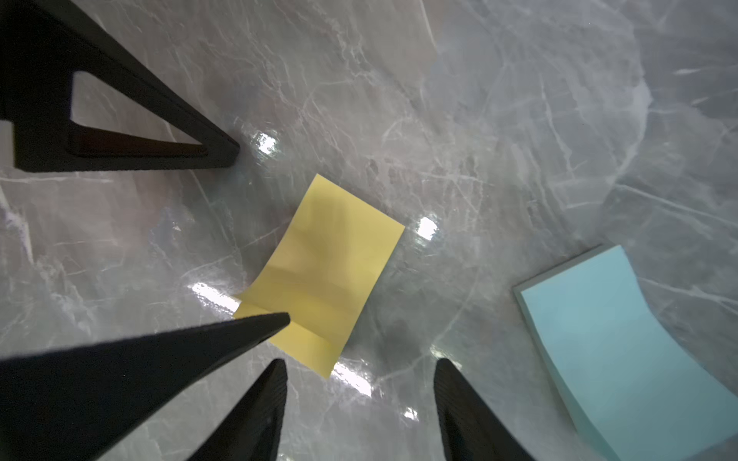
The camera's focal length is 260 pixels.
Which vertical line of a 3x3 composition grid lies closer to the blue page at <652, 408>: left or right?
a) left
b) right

b

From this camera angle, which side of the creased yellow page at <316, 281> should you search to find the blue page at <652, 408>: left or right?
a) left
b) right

b

